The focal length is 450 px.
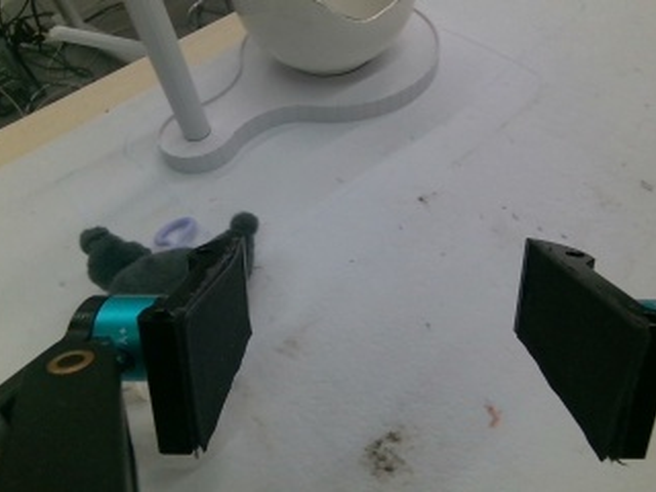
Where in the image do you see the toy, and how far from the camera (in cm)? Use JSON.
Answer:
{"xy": [126, 269], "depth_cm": 21.2}

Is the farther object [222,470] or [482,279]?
[482,279]

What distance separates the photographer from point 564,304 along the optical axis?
3.43 inches

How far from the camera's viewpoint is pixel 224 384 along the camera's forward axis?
0.289ft

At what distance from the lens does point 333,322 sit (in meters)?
0.246

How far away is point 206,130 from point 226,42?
160 mm

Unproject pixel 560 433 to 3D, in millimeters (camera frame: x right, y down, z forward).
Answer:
(109, 88, 205)

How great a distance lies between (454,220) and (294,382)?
0.454 feet

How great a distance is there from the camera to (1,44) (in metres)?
1.285

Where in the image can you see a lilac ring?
(175, 234)

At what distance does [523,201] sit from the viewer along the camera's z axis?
282mm

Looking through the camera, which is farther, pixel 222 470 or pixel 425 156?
pixel 425 156

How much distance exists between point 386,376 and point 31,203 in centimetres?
27.1

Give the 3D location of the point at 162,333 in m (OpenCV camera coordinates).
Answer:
(-0.026, 0.014, 0.072)

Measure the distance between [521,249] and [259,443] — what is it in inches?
7.17

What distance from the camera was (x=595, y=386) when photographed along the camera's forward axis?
7.7 cm

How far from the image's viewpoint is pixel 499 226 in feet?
0.894

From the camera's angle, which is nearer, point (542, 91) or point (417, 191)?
point (417, 191)

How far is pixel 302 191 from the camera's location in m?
0.301
